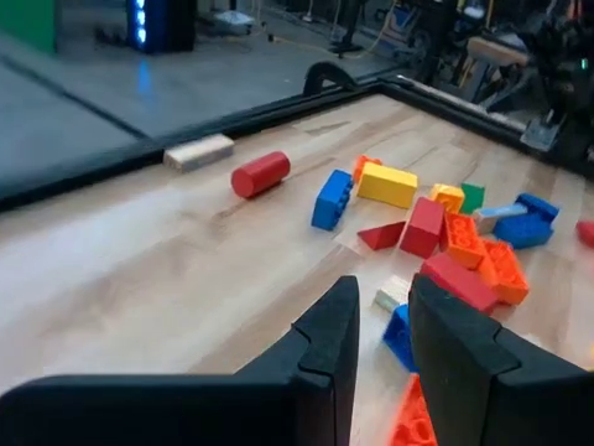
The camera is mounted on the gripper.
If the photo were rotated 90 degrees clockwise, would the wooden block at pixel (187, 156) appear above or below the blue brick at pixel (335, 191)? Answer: above
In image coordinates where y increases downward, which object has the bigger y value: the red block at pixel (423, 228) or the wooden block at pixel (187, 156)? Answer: the red block
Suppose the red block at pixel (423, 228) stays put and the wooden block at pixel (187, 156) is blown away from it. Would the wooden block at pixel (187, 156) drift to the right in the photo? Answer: no
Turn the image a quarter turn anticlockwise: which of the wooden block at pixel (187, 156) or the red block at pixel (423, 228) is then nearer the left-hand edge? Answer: the wooden block
